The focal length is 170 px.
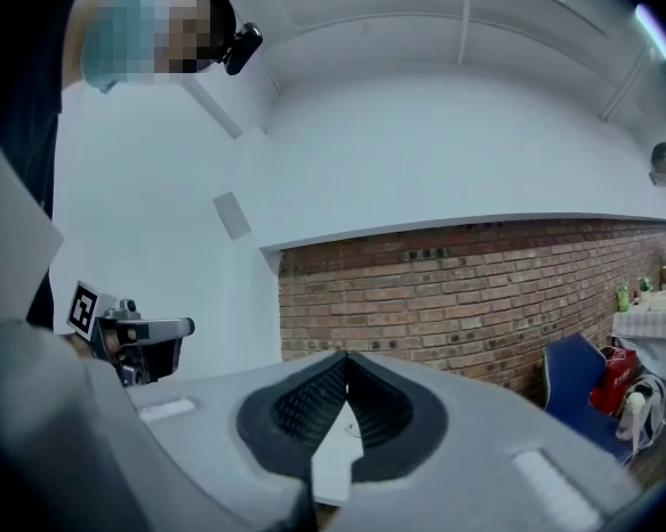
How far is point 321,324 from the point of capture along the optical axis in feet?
2.81

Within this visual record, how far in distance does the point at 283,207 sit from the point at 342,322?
674 mm

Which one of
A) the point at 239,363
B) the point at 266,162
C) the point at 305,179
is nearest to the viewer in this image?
the point at 239,363

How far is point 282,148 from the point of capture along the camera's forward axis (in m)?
1.00

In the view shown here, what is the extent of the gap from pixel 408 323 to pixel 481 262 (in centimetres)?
48.3

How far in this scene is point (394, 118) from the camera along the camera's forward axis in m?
0.82

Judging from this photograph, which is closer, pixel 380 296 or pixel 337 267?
pixel 380 296

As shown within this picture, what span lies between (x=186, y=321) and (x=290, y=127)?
4.515ft

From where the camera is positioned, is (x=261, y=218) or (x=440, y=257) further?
(x=261, y=218)

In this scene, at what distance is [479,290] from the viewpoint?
66.4 cm

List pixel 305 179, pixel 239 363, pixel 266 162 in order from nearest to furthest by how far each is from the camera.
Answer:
pixel 239 363
pixel 305 179
pixel 266 162

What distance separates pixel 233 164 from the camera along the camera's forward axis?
2.752 ft

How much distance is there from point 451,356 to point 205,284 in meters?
1.19

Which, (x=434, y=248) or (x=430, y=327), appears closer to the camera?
(x=430, y=327)

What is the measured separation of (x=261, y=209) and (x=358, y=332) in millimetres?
843

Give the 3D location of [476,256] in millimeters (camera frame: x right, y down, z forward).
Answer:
(711, -51, 697)

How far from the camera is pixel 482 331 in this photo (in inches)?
24.35

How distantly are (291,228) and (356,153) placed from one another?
53.6 centimetres

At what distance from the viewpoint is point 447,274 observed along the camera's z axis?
729 mm

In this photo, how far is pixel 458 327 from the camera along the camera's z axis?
2.171 feet

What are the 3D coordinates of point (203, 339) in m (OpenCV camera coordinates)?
(-0.580, 0.324, 0.641)

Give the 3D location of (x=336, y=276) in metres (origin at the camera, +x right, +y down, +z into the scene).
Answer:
(0.017, 0.056, 0.889)

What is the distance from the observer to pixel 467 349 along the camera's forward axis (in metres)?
0.62
